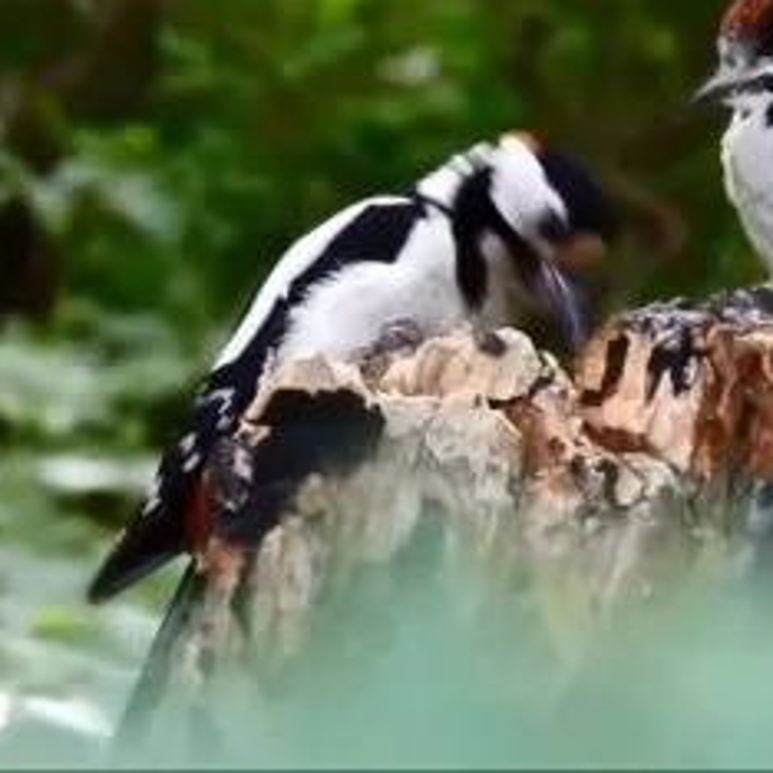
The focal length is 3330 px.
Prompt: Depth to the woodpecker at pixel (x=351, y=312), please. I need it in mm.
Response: From the lens, the woodpecker at pixel (x=351, y=312) is about 874 mm away.

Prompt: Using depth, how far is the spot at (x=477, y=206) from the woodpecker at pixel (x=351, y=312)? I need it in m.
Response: Taking depth into account, the spot at (x=477, y=206) and the woodpecker at pixel (x=351, y=312) are 0.052 m apart.

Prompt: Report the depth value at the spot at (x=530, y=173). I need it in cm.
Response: Along the camera's viewing axis, the spot at (x=530, y=173) is 89.9 cm out.

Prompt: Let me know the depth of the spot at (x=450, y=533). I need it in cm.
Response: In camera coordinates, the spot at (x=450, y=533) has a depth of 71.1 cm.

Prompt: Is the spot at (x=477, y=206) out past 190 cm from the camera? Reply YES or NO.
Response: NO

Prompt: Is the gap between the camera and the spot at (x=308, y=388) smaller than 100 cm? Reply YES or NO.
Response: YES

